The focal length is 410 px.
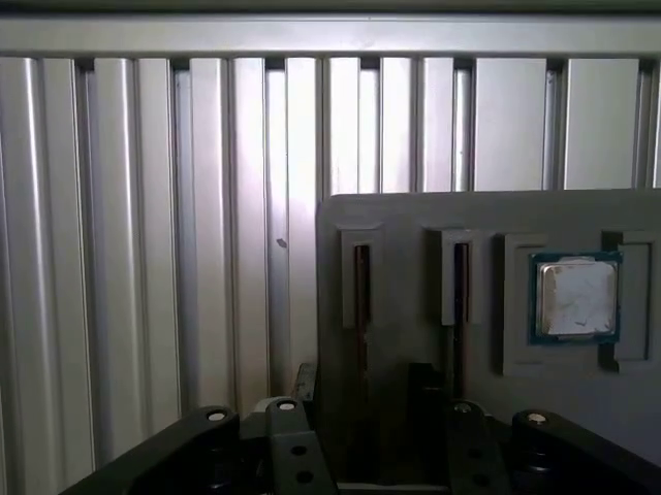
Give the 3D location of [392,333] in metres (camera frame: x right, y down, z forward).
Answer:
(0.026, 0.034, 0.171)

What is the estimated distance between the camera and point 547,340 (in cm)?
16.3

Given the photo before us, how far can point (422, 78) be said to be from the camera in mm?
171

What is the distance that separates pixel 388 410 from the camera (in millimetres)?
173

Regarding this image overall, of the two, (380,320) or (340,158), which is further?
(340,158)

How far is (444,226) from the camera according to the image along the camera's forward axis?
0.167 meters

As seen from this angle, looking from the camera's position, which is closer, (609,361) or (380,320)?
(380,320)

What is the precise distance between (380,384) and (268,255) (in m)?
0.073

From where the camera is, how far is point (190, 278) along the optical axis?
0.178 metres

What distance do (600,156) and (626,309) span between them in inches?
2.59

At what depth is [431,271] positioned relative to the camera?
0.167 meters

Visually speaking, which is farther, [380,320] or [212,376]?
[212,376]

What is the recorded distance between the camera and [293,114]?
0.172 m

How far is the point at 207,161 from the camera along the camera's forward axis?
0.173 metres

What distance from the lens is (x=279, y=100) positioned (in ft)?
0.568

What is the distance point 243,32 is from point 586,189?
160mm

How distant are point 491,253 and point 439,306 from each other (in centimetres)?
3.3

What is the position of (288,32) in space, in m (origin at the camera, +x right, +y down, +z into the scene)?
(-0.018, -0.092, 0.169)

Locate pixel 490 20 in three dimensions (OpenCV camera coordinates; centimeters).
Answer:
(6.7, -9.8, 17.0)

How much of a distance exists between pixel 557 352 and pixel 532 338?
0.064ft

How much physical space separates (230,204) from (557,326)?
0.143 meters
